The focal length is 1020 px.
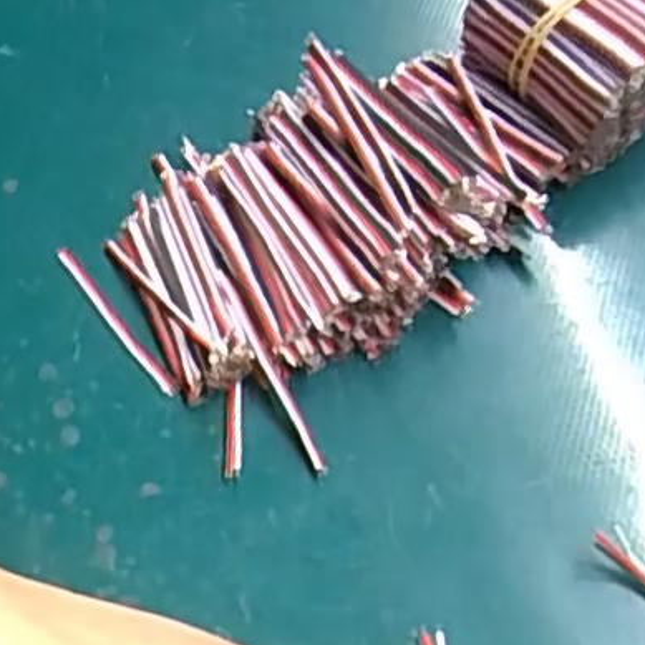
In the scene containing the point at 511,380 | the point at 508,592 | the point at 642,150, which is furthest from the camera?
the point at 642,150

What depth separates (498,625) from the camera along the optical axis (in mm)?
197

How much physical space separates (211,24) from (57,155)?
57 mm

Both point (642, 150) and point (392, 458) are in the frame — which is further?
point (642, 150)

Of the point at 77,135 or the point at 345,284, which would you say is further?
the point at 77,135

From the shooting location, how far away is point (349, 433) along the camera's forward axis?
0.220m

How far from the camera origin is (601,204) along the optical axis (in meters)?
0.246

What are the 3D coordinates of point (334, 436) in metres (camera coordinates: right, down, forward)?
(0.003, 0.024, 0.219)

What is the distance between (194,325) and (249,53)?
0.294 feet

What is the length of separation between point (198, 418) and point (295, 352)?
0.086 feet

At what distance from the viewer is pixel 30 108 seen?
0.271m

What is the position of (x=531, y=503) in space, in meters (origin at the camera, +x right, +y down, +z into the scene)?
(0.043, 0.037, 0.208)

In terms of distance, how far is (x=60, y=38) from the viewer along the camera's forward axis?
11.15 inches

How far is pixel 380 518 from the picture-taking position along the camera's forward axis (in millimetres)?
209

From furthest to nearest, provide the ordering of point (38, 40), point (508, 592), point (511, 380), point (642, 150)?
1. point (38, 40)
2. point (642, 150)
3. point (511, 380)
4. point (508, 592)

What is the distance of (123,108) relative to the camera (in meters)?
0.268

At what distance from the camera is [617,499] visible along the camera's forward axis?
207 millimetres

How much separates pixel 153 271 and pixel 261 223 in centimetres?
2.8

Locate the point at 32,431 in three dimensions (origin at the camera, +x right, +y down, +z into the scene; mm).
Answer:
(-63, 24, 222)

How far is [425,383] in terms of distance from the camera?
0.225m

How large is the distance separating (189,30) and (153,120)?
3.2 cm

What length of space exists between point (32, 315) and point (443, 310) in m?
0.095
